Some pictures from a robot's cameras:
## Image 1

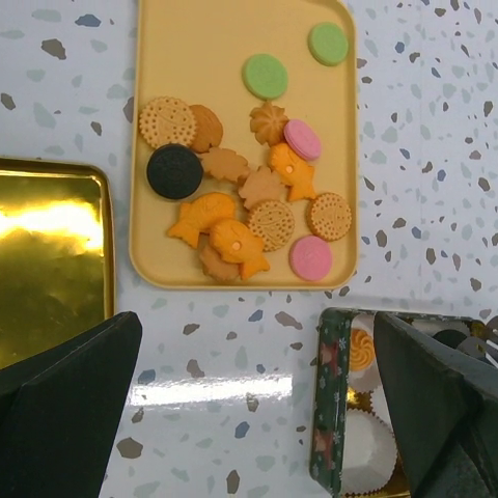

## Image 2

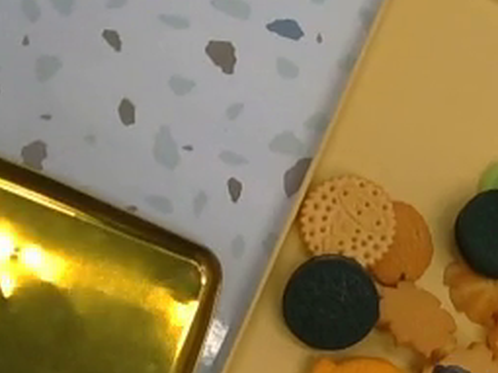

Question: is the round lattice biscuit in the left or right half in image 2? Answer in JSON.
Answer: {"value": "right"}

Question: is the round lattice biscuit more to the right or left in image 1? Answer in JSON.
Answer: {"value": "left"}

